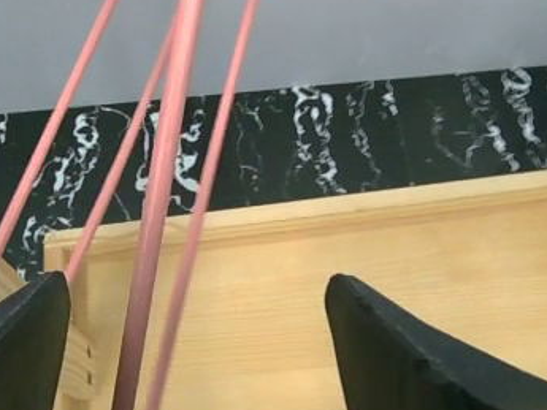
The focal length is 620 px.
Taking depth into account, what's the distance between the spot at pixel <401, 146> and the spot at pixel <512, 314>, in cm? about 19.0 cm
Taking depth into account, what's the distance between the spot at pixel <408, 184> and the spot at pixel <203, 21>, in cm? about 24.9 cm
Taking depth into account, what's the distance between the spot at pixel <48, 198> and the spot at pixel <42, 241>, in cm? about 4.7 cm
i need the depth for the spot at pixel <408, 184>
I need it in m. about 0.615 m
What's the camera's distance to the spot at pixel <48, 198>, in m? about 0.600 m
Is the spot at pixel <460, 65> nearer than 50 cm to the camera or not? no
